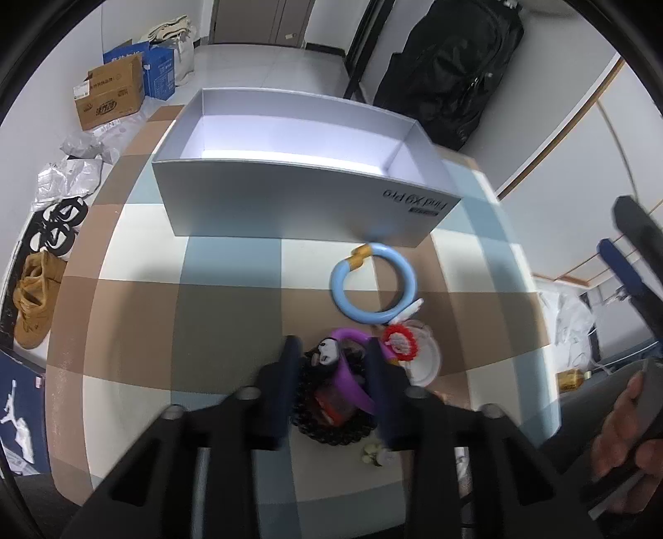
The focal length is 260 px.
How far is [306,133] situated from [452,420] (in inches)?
8.36

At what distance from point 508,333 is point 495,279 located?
0.054 m

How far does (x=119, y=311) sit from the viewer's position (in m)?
0.112

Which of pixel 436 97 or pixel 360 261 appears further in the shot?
pixel 436 97

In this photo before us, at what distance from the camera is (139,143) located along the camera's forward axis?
16.5 centimetres

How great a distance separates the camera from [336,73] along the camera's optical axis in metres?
1.329

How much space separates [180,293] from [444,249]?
202mm

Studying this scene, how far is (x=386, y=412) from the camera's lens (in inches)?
2.63

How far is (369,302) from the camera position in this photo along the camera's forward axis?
161 millimetres

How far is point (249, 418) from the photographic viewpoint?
63 mm

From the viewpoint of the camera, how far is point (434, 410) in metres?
0.064

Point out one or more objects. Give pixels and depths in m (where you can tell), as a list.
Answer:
- smooth purple plastic bangle (352,373)
- glossy light-blue ring (373,284)
- checked tablecloth (232,315): 0.134 m
- matte grey cardboard box (290,199): 0.132 m
- red frilled charm (400,340): 0.138 m
- round white disc (427,363): 0.149 m

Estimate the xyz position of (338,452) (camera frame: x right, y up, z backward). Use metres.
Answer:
(0.004, -0.091, -0.115)

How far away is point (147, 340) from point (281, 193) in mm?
110

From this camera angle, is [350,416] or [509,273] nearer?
[350,416]

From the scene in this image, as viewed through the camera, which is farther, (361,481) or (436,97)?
(436,97)

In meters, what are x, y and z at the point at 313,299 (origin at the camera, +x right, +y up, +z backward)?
(-0.010, -0.010, -0.152)

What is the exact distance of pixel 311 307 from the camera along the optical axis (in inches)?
5.89
